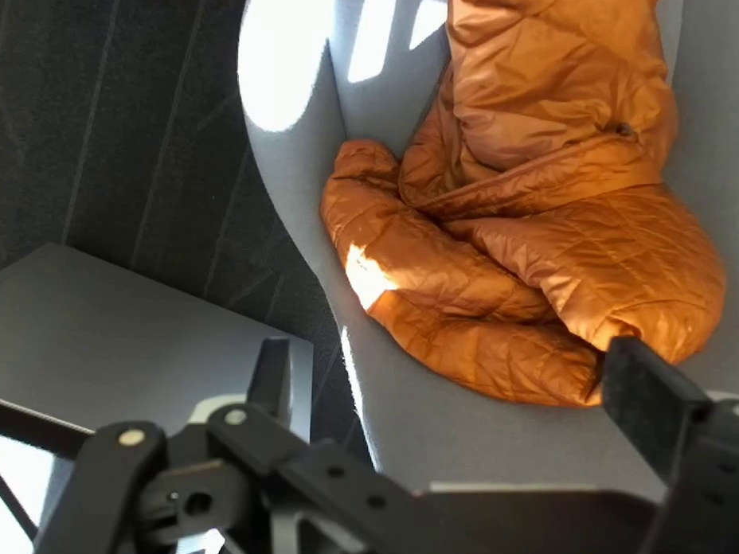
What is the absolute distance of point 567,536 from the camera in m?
0.088

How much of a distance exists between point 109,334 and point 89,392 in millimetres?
172

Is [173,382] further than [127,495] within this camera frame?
Yes

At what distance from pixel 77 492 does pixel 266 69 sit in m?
0.702

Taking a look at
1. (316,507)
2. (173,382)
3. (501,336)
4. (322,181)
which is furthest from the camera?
(173,382)

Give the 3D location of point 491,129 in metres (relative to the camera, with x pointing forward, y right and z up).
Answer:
(0.710, 0.146, 0.177)

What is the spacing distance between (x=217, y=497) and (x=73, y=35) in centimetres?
120.2

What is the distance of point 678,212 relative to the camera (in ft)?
2.180

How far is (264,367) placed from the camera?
0.457 feet

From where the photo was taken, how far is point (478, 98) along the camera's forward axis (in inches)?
27.90

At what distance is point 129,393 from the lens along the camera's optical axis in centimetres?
87.6

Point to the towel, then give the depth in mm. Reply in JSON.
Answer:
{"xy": [545, 231], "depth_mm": 634}

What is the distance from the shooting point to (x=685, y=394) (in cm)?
12.9

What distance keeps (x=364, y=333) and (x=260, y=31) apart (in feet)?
1.272

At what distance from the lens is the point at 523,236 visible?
2.101 feet

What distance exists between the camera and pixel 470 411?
2.088 ft

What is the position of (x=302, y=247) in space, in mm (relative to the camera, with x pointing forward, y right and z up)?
(785, -91, 39)

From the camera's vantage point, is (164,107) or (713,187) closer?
(713,187)
